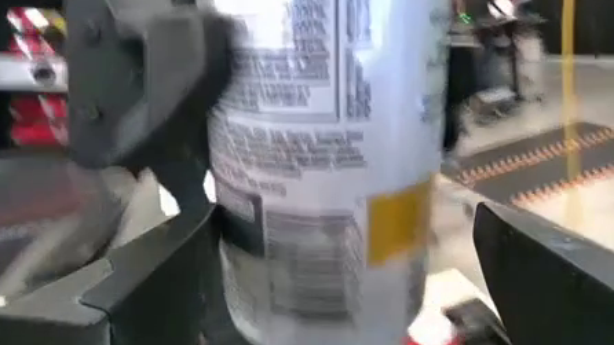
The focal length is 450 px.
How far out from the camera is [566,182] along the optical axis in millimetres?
3001

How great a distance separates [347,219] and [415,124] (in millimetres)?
25

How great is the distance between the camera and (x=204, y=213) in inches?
3.85

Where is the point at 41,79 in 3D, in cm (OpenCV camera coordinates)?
(-8.8, -3.1, 14.5)

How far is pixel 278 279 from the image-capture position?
10.4cm

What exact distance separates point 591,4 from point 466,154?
106.34 inches

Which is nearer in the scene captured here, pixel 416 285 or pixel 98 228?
pixel 416 285

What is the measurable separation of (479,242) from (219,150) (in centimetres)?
6.4

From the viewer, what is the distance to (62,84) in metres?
0.14

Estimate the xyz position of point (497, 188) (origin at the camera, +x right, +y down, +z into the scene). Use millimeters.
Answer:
(1336, 113, 3141)

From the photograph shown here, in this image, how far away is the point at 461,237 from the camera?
2679 millimetres

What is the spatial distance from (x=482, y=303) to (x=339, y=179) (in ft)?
2.37

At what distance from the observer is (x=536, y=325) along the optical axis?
0.08 m

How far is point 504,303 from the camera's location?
95 mm

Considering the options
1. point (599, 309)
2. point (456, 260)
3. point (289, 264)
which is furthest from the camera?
point (456, 260)

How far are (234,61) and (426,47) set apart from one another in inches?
1.53

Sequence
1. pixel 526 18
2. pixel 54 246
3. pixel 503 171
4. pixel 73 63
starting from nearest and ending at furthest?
pixel 73 63, pixel 54 246, pixel 503 171, pixel 526 18

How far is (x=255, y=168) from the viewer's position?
9.5 centimetres

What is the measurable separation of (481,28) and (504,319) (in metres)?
5.18

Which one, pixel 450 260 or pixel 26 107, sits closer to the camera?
pixel 26 107

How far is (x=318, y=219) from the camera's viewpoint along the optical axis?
96 mm

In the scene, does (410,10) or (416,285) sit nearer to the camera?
(410,10)

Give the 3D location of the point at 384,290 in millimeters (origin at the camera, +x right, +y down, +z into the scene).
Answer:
(18, 27, 104)
